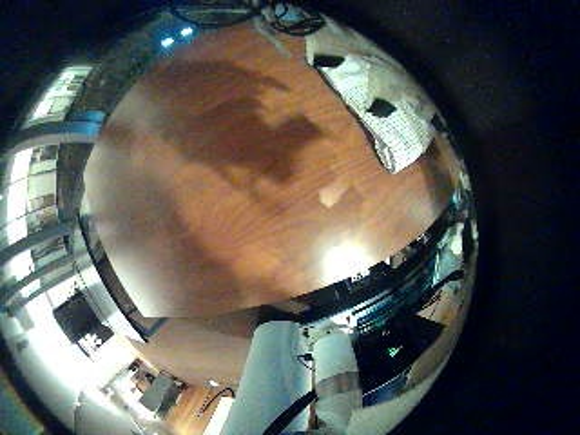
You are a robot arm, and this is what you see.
Could you estimate how far point x=142, y=194 is from the camera?
A: 0.22 metres B: 0.11 metres C: 0.47 metres
Answer: A
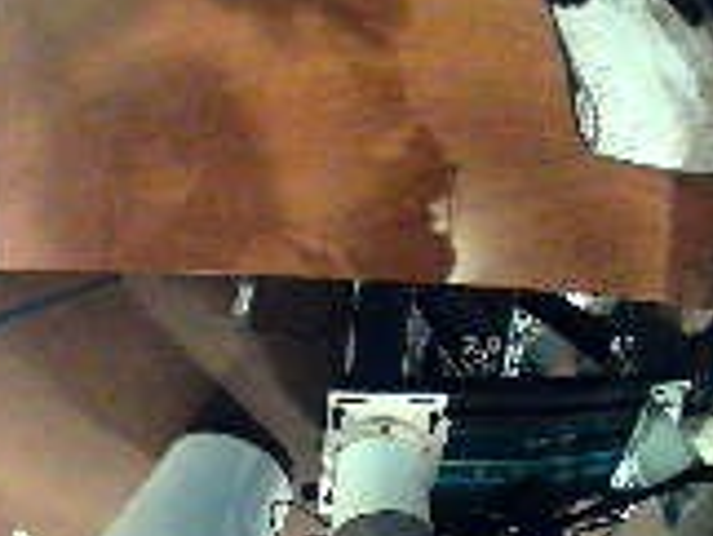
Could you estimate how far point x=431, y=77 is from the camera?
A: 0.48 metres B: 0.26 metres
Answer: B
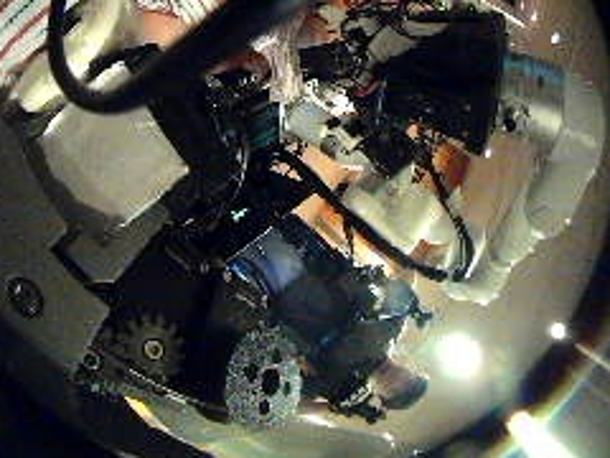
Could you estimate how far point x=336, y=110 is from the camera?
A: 0.76 metres B: 1.65 metres
Answer: A
